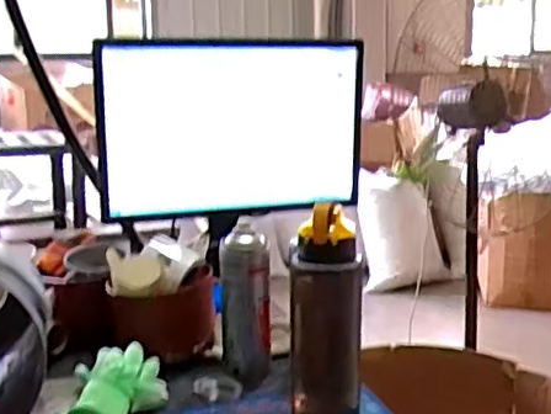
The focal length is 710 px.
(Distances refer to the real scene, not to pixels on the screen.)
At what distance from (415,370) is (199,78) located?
2.648 ft

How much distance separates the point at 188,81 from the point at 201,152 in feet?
0.39

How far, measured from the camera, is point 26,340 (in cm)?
77.7

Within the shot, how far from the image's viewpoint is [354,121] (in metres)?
1.15

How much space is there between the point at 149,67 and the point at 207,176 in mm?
213

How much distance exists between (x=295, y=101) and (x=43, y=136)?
3.461ft

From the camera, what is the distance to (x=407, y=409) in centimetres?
148.5

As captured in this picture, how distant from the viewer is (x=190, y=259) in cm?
94.5

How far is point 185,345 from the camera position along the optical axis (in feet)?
3.10

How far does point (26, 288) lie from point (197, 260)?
0.35 metres

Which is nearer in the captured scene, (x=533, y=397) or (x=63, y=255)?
(x=63, y=255)

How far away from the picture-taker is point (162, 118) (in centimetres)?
106.3

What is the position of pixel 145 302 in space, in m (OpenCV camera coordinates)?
(-0.166, 0.122, 0.911)

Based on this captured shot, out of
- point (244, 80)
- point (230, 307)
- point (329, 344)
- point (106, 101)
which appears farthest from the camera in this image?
point (244, 80)

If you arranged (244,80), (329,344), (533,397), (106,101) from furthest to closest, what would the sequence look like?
(533,397)
(244,80)
(106,101)
(329,344)

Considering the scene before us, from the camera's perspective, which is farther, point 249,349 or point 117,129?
point 117,129

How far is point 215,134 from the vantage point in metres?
1.12

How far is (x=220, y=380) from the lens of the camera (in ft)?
2.90

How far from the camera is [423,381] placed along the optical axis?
1.50 meters

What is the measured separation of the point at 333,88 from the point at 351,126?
0.227ft

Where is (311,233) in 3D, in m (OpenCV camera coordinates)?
(0.037, 0.027, 0.719)

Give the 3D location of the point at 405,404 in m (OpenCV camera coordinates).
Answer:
(0.274, 0.416, 1.487)

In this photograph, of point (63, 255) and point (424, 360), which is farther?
point (424, 360)
